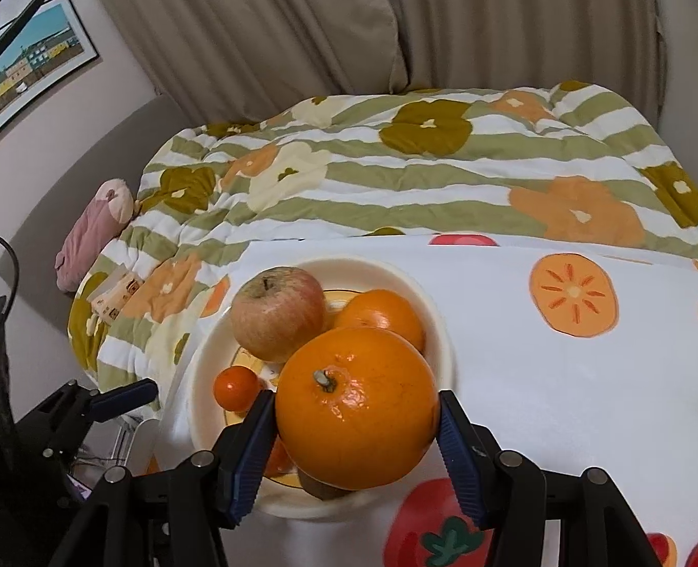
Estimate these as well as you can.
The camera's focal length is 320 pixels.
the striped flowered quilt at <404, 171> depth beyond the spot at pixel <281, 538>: 20.7 in
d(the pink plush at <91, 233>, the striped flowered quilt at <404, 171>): 36.6 in
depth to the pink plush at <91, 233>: 28.8 in
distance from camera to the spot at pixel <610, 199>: 17.6 in
